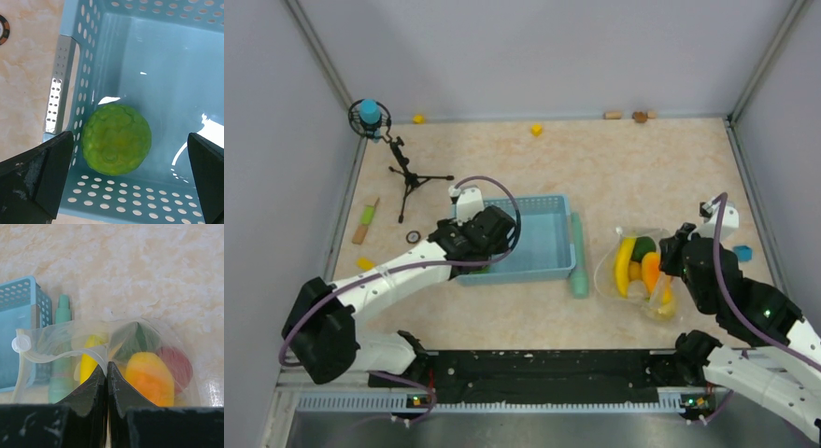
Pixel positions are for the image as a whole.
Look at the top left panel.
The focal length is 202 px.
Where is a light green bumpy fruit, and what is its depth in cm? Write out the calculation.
Position in the image: (116, 139)
Endpoints: (95, 170), (135, 109)
Size in pixels = √((135 - 95)² + (170 - 109)²) = 73 px
True size ≈ 7.0 cm
Depth = focal length · true size / size in pixels = 202 · 7.0 / 73 = 19.4 cm
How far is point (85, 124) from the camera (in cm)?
20.5
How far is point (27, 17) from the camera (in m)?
0.242
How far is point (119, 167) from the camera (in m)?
0.186
